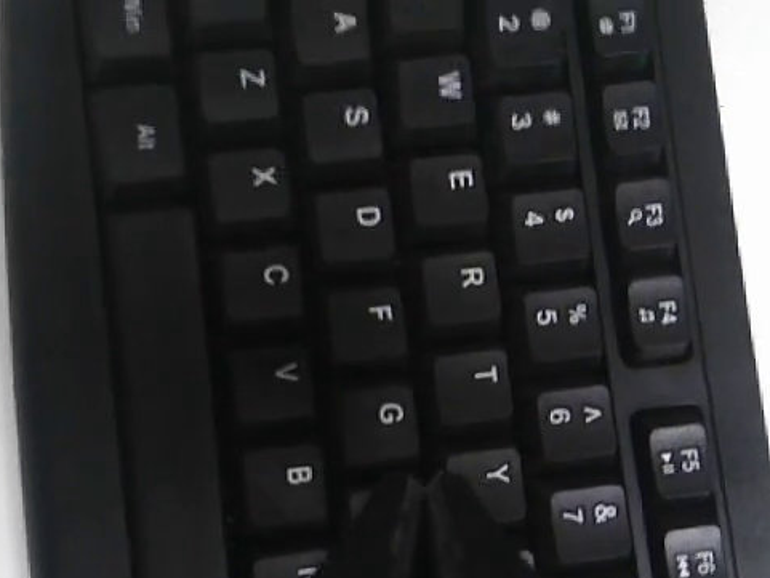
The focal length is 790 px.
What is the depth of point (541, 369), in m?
0.15
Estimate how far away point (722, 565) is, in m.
0.15
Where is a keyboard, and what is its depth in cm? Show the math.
Pixel: (336, 244)
Endpoints: (16, 383), (756, 383)
Apparent span = 756 - 16 = 740 px
Actual span: about 14.4 cm
Depth = focal length * actual span / apparent span = 790 * 14.4 / 740 = 15.4 cm
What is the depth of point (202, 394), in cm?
14.9
